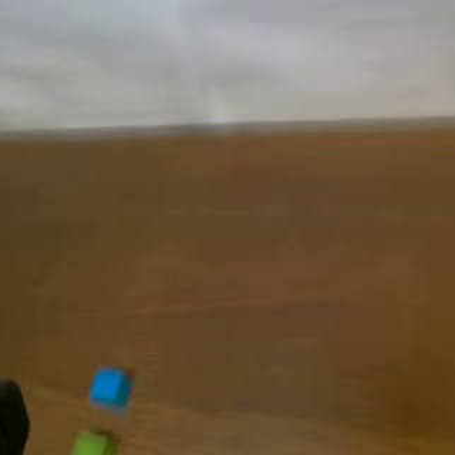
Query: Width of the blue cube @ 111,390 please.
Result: My estimate is 3.3 centimeters.
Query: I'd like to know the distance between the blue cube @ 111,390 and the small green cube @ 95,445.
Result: It comes to 5.0 centimeters.
